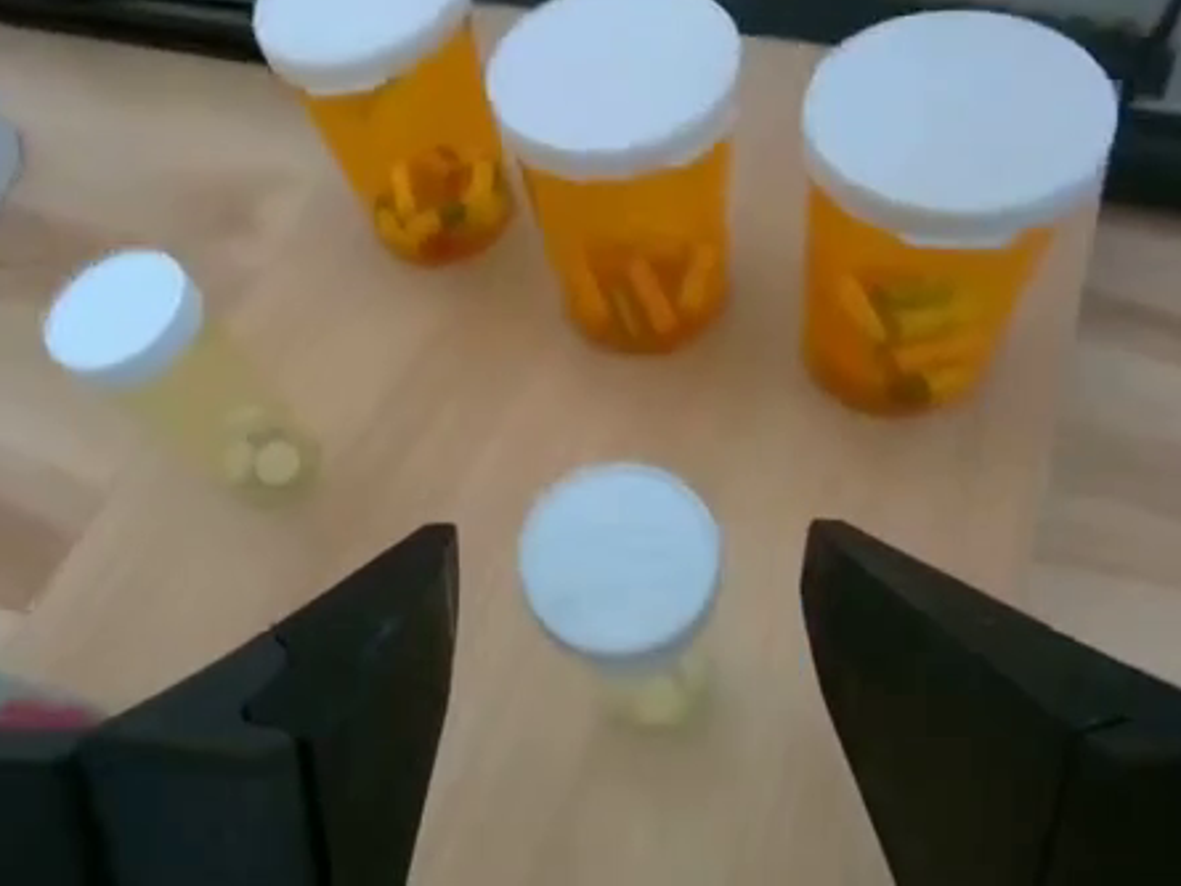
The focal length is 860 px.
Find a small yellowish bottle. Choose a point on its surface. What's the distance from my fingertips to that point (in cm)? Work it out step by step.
Where the fingertips would meet: at (642, 558), depth ≈ 10.9 cm
Small yellowish bottle: at (625, 531), depth ≈ 11.4 cm
Forward = object depth - fingertip depth = 11.4 - 10.9 = 0.5 cm
Right of the fingertips ≈ -0.2 cm
Down from the fingertips ≈ -0.3 cm
Total distance = √(forward² + right² + down²) = √(0.5² + (-0.2)² + (-0.3)²) = 0.6 cm
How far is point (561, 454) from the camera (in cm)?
19.9
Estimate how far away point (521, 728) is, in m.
0.168
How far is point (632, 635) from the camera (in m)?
0.107
